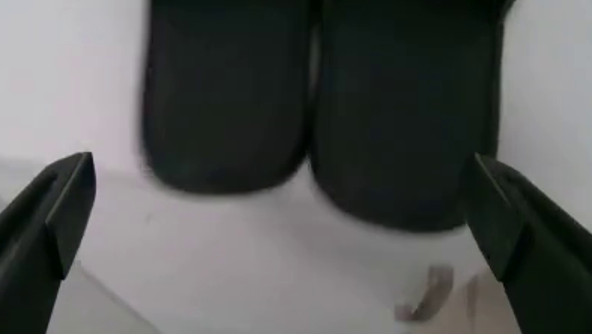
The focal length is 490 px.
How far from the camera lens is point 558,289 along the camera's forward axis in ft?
0.298

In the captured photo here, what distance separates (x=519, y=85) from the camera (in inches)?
9.23

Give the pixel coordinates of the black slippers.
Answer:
(325, 59)

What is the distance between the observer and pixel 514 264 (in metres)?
0.106

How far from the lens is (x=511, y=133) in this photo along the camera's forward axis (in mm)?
222
